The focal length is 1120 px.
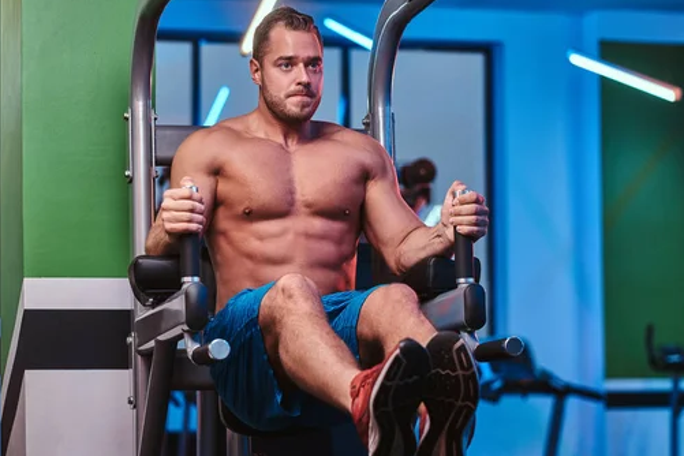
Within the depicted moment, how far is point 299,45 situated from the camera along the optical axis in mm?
2701

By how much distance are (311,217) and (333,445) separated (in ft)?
2.00

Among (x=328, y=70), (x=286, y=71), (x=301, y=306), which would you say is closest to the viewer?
(x=301, y=306)

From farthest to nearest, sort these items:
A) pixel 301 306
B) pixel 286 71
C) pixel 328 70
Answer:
pixel 328 70 → pixel 286 71 → pixel 301 306

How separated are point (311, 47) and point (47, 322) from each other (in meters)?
1.08

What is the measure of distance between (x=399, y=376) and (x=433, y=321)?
21.3 inches

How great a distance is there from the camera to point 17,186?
317cm

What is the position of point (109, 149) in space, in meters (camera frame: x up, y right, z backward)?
(0.22, -0.66, -3.15)

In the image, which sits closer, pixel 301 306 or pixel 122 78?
pixel 301 306

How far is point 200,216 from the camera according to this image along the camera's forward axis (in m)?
2.20

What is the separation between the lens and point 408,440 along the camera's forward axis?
1.88m

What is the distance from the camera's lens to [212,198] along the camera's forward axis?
106 inches

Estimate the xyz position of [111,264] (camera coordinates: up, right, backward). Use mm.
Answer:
(-102, -649, -3132)

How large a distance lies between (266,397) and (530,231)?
5398mm

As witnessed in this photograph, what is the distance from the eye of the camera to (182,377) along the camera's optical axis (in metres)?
2.47

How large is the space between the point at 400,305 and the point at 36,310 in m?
1.27

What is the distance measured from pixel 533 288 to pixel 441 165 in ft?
3.38

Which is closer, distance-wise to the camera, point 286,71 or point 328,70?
point 286,71

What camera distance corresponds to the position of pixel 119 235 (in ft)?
10.3

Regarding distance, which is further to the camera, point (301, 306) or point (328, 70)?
point (328, 70)

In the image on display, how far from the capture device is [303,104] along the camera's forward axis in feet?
8.99

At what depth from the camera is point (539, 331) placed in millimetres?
7558

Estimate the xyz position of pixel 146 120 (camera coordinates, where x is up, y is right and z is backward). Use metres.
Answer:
(0.27, -0.50, -2.82)
